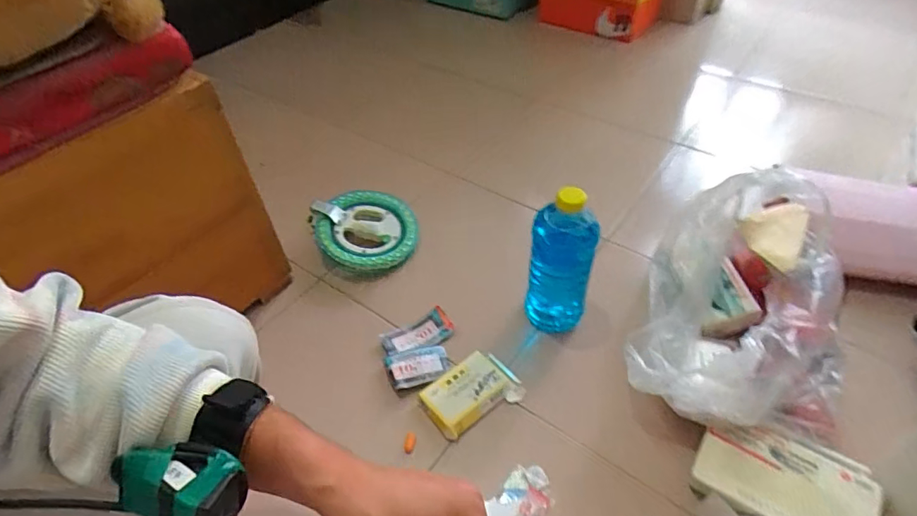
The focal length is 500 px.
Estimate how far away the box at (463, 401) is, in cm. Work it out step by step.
Endpoints: (432, 421), (501, 363)
Real size: about 13.8 cm
Size in pixels = sqrt((501 - 432)^2 + (421 - 363)^2) = 90 px
Distance from the camera = focal length * real size / size in pixels = 500 * 13.8 / 90 = 76.7 cm
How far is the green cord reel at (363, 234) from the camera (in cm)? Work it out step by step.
Endpoints: (311, 234), (419, 234)
Real size: about 20.9 cm
Size in pixels = 419 - 311 = 108 px
Distance from the camera = focal length * real size / size in pixels = 500 * 20.9 / 108 = 96.8 cm
